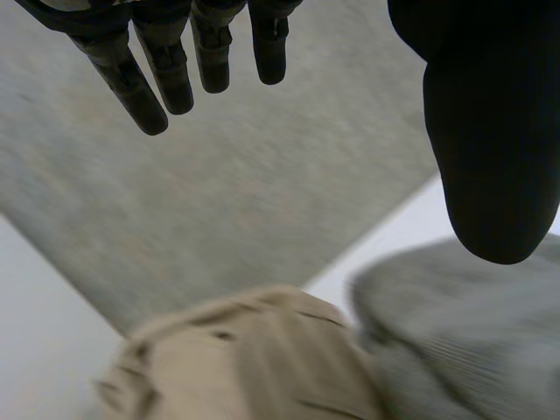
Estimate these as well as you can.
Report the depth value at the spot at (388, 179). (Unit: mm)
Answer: The depth is 629 mm.
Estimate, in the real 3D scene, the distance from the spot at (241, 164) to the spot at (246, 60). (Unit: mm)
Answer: They're about 157 mm apart.
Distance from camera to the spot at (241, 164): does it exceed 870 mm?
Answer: no
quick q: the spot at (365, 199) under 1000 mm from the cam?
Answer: yes
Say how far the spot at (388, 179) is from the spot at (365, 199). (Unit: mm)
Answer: Around 59 mm.
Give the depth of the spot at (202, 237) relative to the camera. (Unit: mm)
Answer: Estimated at 546 mm.
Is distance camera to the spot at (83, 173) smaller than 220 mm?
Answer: no
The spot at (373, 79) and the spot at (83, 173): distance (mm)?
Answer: Estimated: 484 mm.
